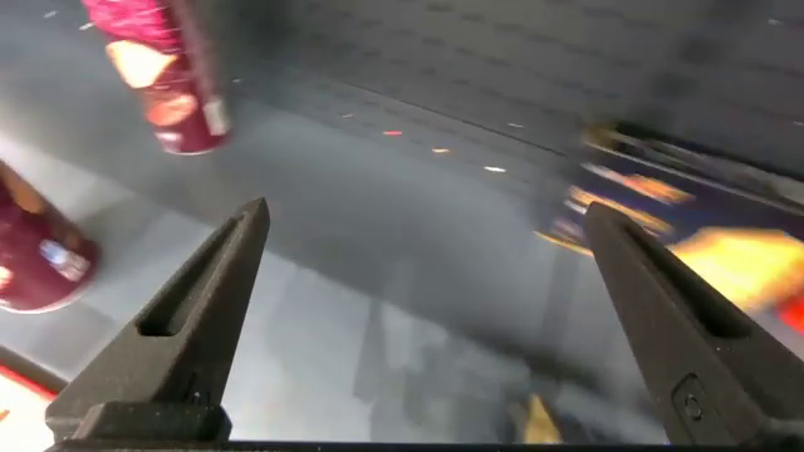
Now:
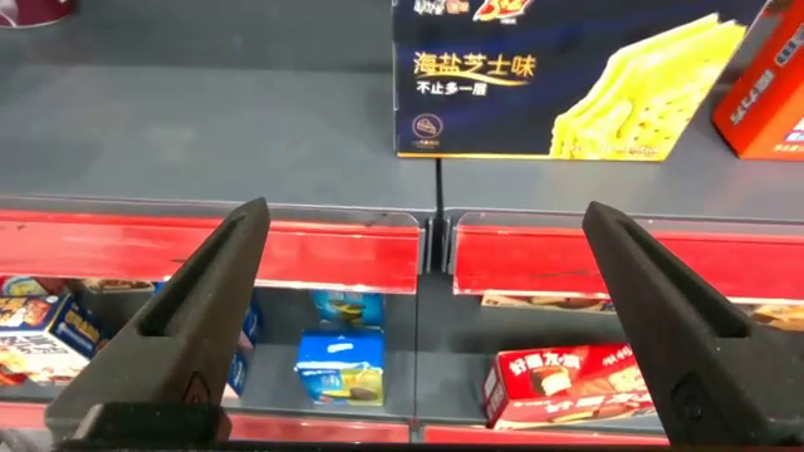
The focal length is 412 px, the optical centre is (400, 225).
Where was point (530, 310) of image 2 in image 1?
out of view
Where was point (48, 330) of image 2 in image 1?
hidden
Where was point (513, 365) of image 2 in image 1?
out of view
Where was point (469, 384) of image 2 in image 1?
out of view
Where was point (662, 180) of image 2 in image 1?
out of view
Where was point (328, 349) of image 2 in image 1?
out of view
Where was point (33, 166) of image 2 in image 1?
hidden
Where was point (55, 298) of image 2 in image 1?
hidden
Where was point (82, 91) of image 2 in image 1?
hidden
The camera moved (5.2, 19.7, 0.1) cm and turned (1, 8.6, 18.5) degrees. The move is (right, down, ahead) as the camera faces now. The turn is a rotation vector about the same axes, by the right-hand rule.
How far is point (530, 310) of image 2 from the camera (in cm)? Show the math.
Match in image 1: out of view, so can't triangulate
Depth by eye ≈ 62.1 cm
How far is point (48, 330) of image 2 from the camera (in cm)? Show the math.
Match in image 1: hidden, so can't triangulate
Depth by eye ≈ 45.6 cm
